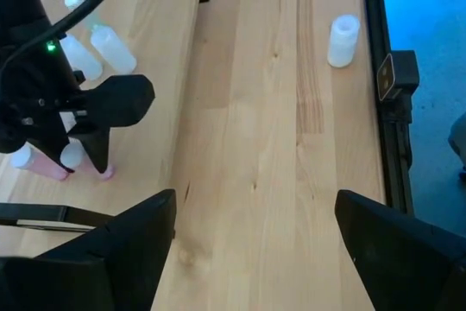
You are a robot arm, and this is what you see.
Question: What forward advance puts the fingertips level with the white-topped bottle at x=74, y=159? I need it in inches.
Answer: 6.9 in

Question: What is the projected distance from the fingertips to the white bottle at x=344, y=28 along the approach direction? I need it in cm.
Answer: 26.6 cm

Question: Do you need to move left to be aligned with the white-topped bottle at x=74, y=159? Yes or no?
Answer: Yes

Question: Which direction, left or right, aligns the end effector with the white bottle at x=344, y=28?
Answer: Right

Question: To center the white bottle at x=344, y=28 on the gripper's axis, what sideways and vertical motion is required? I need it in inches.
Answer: Right: 4.9 in, then up: 3.4 in

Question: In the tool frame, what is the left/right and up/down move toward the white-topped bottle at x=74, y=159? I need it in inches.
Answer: Left: 6.8 in, then down: 1.8 in

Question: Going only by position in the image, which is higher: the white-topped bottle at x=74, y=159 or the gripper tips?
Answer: The white-topped bottle at x=74, y=159

